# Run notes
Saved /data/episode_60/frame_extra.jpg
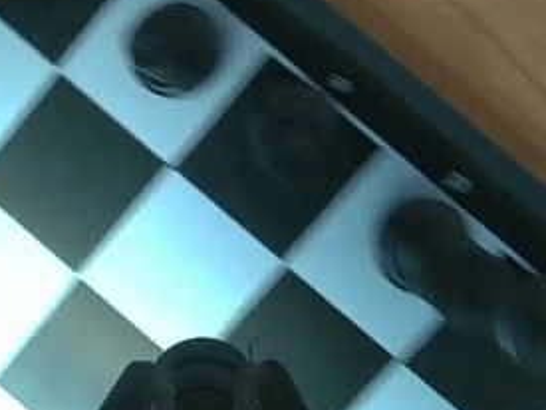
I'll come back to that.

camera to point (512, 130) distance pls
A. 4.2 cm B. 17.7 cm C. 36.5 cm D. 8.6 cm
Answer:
B
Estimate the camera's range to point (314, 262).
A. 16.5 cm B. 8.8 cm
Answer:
A
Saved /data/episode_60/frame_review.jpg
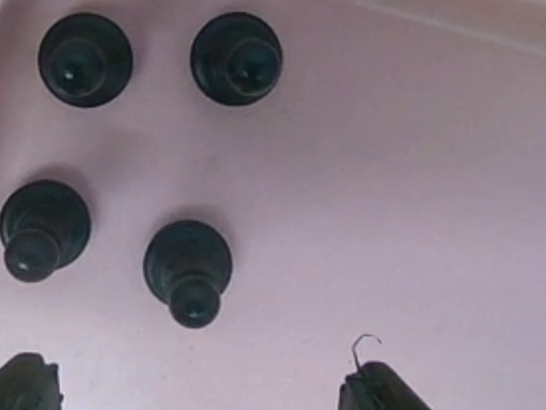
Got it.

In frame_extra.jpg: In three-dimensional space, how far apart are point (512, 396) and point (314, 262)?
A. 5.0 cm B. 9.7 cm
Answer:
A
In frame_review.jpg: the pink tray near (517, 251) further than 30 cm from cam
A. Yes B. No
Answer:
B
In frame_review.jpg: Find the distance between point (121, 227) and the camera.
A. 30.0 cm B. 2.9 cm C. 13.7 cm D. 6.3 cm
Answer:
C
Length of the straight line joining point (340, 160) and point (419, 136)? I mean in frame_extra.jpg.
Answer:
1.7 cm
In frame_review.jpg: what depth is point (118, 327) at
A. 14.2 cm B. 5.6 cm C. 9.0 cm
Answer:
A
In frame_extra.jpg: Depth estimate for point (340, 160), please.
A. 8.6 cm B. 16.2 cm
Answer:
B
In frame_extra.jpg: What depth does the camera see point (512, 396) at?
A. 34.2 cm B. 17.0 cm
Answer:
B
